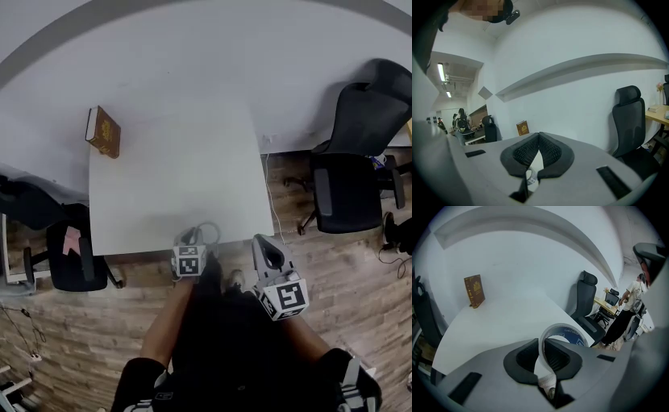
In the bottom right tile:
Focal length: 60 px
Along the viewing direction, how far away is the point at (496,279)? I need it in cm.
39.8cm
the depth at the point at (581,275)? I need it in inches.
27.5in
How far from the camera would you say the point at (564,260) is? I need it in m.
0.509m
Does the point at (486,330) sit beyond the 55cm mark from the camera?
nope
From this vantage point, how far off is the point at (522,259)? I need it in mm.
390mm
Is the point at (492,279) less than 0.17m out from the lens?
nope
